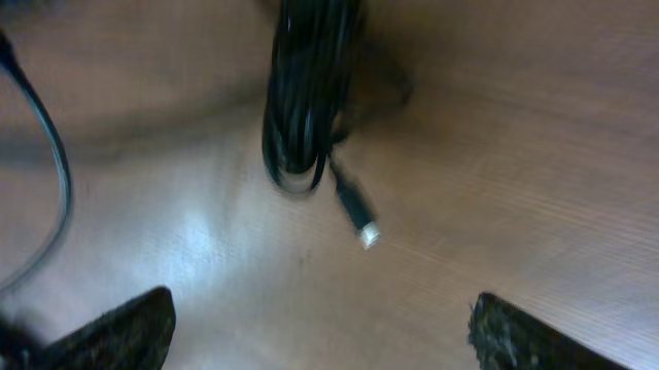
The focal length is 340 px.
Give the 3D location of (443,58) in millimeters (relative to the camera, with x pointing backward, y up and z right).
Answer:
(-172, 65, 60)

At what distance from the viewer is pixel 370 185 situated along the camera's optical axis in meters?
0.19

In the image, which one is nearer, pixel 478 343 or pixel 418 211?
pixel 478 343

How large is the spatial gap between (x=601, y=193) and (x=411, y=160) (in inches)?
3.41

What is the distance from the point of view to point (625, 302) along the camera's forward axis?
0.15 m

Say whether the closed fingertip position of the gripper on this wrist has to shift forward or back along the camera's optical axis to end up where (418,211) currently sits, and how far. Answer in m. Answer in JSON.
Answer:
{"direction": "forward", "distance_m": 0.089}

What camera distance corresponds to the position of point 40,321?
365 millimetres

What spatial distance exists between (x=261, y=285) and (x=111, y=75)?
0.715ft

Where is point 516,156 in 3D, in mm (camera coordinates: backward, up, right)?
(-162, 13, 93)

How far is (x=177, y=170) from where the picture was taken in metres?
0.26

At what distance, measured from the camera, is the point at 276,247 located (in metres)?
0.23

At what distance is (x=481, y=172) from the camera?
16.9 cm

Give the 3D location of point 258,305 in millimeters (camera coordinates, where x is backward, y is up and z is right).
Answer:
(-236, -86, -48)

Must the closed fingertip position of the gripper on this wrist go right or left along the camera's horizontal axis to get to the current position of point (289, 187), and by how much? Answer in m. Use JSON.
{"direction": "left", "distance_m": 0.024}

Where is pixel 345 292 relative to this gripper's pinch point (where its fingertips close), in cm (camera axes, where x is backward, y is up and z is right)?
(-11.2, -3.2, 1.2)

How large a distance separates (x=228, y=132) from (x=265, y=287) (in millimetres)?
112

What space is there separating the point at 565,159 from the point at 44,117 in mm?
431

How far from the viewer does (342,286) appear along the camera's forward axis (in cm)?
20.7

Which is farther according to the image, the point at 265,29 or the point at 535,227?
the point at 265,29

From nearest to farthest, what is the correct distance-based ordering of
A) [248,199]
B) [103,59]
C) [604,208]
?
[604,208] < [248,199] < [103,59]

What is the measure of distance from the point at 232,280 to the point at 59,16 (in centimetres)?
29.1

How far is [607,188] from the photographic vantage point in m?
0.15

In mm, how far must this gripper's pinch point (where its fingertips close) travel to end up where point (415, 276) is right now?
107

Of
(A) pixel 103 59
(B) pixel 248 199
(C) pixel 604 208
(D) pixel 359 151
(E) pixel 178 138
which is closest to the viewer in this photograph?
(C) pixel 604 208

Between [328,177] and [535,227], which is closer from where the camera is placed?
[535,227]

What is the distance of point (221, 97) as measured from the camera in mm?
234

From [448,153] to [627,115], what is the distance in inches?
2.95
